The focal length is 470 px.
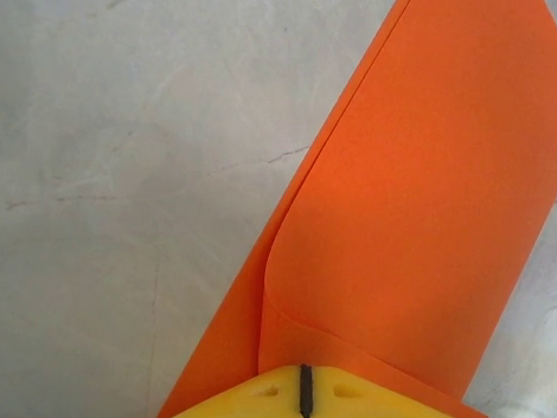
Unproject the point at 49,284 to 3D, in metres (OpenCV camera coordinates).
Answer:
(-0.030, 0.010, 0.062)

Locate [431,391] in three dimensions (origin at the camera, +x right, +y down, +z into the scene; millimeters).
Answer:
(43, 51, 127)

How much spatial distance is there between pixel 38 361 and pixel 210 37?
5.0cm

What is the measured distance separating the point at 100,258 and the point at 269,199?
0.029 meters

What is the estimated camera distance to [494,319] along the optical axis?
0.142m

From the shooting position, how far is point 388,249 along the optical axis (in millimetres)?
102

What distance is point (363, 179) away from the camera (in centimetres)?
9.3

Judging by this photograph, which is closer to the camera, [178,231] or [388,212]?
[178,231]

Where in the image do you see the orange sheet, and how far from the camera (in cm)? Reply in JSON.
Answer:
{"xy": [428, 205], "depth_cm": 10.8}

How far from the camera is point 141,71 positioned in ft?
0.207

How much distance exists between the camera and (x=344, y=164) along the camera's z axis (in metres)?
0.089

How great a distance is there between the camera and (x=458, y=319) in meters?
0.128

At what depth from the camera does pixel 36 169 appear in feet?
0.190

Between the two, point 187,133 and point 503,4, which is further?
point 503,4

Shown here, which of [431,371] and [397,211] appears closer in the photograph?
[397,211]

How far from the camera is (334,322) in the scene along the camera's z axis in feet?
0.317

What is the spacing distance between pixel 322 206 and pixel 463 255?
0.056m
